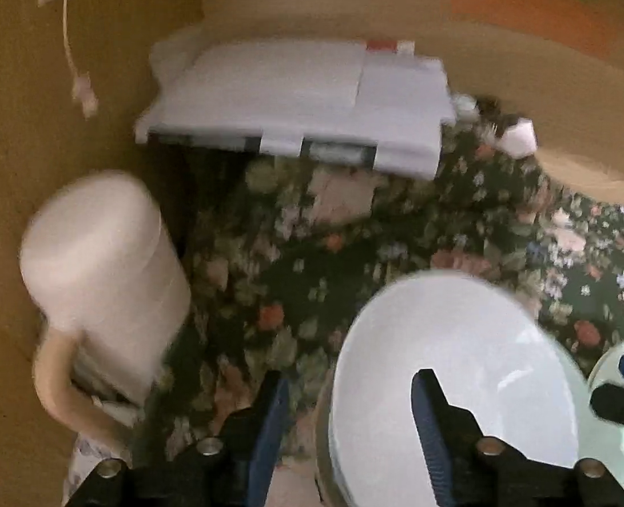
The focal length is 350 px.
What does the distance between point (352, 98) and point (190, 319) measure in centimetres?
17.2

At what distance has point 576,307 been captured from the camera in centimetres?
25.0

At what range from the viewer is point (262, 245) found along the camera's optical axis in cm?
29.4

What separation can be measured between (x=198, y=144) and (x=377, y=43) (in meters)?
0.227

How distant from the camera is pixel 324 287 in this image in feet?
0.896

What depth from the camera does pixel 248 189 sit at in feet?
0.845

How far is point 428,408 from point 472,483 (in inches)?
1.26

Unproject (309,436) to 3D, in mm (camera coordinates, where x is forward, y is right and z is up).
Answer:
(189, -3, -109)

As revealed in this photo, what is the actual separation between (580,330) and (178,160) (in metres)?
0.386

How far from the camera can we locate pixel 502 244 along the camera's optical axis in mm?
307

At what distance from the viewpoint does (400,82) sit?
232 millimetres

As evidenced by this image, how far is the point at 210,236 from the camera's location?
280mm

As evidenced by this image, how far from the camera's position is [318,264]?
0.290 meters

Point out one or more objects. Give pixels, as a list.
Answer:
- white bowl (466, 379)

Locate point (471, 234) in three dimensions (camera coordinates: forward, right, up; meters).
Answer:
(0.319, 0.156, 0.021)

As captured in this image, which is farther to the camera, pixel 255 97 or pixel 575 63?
pixel 575 63

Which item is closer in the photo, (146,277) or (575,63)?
(146,277)

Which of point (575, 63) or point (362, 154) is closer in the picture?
point (362, 154)
